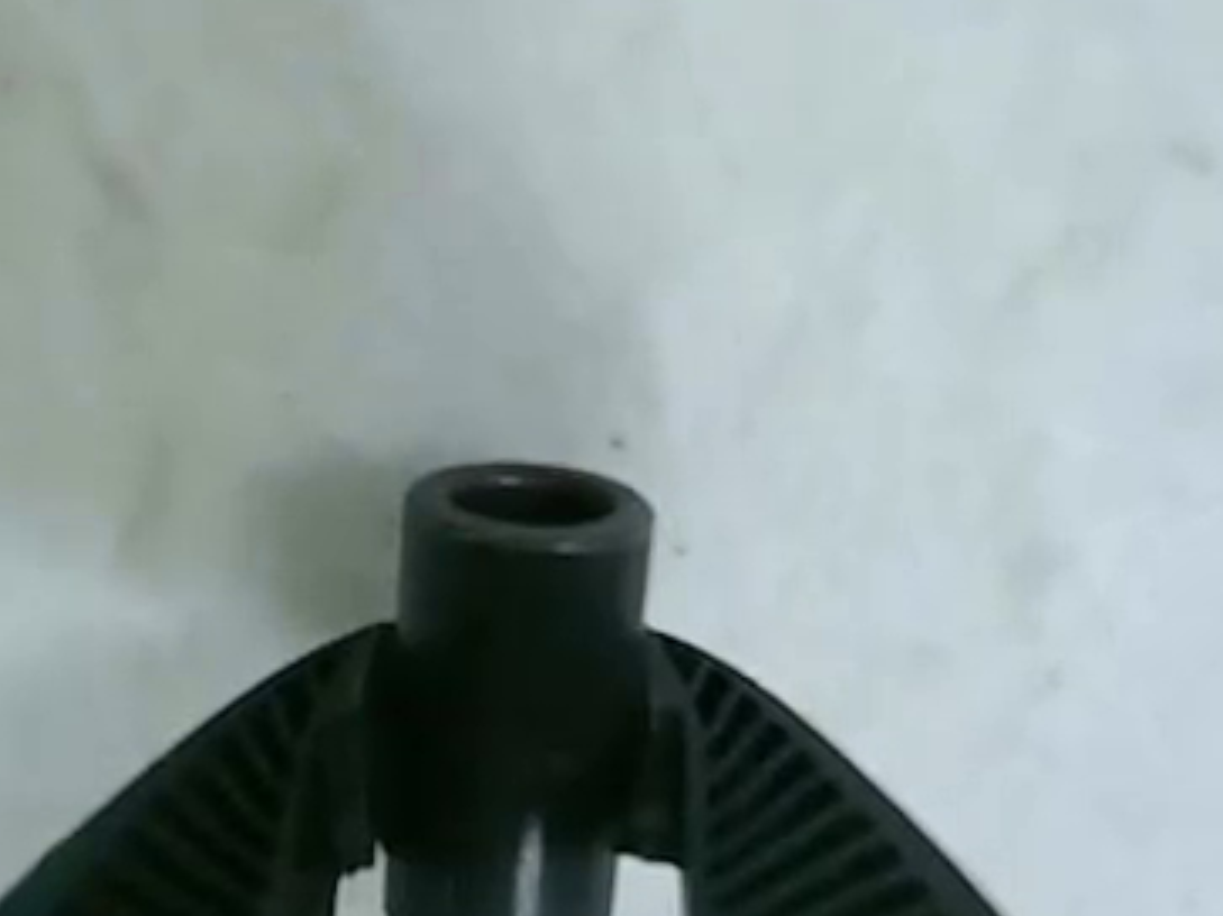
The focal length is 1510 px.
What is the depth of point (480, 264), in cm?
12.2
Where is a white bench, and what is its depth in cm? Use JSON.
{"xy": [1066, 159], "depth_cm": 12.0}
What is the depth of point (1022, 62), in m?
0.117
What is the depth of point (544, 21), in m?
0.116
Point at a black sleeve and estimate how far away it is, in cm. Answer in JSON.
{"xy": [520, 567], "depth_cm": 10.7}
